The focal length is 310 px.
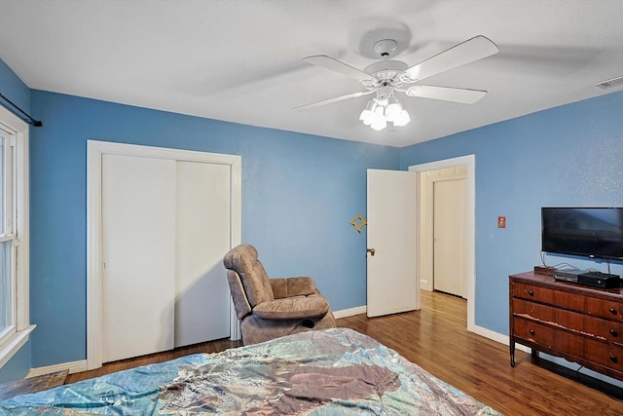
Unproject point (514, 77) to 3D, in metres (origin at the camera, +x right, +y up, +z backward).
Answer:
(1.47, 0.94, -2.22)

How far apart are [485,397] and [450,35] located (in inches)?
98.7

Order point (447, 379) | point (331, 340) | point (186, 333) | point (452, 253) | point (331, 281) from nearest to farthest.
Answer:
point (331, 340), point (447, 379), point (186, 333), point (331, 281), point (452, 253)

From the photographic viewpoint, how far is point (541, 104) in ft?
9.25

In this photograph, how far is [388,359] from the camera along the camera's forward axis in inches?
55.8

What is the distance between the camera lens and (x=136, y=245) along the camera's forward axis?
291 cm

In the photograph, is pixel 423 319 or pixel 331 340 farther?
pixel 423 319

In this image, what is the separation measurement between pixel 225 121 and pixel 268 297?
1958mm

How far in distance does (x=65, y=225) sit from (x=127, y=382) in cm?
202

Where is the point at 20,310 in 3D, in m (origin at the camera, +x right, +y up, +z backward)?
(-2.21, -0.78, -2.34)

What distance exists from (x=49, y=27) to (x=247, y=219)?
2245 mm

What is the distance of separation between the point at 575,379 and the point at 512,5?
114 inches

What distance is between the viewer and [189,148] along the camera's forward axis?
3154mm

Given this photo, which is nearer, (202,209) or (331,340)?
(331,340)

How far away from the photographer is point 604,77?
2.23 metres

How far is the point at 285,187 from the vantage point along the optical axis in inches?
146

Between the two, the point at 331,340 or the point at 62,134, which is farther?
the point at 62,134

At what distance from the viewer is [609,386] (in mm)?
2447

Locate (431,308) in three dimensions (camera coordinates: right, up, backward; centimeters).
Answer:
(179, -149, -456)

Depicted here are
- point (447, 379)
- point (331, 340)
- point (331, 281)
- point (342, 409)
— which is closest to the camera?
point (342, 409)

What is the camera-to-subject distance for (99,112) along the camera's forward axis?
2.75 m

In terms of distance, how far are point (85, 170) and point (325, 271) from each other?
9.08 feet

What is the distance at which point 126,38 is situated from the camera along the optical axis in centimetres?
175
